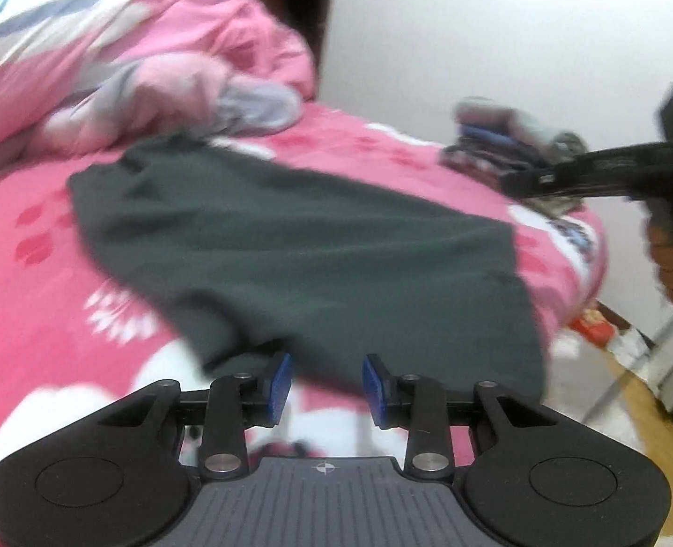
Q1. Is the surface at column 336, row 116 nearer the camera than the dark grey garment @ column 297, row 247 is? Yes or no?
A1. No

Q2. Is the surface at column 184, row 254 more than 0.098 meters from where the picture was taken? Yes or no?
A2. Yes

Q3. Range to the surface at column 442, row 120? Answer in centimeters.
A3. 151.3

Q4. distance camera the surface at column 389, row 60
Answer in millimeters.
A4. 1608

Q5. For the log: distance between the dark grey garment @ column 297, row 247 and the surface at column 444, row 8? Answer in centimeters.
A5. 169.2

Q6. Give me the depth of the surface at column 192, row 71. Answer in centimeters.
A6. 47.0

